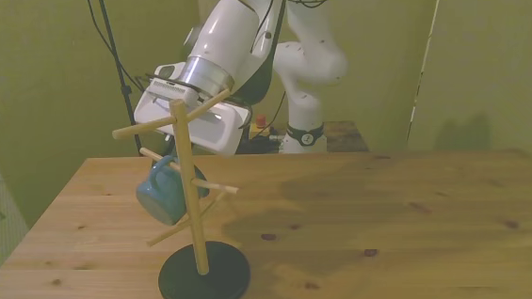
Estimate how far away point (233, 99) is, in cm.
59.3
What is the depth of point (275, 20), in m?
0.737
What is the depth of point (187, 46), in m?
0.650
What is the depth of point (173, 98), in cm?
62.2
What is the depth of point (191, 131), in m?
0.588
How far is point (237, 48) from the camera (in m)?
0.604
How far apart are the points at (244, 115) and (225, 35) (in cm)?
13.3
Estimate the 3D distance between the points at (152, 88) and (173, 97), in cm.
4.6
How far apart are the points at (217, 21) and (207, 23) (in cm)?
1.9
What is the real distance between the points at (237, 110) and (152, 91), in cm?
16.7
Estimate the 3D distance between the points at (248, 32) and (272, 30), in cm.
14.1
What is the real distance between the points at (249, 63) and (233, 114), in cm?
17.4
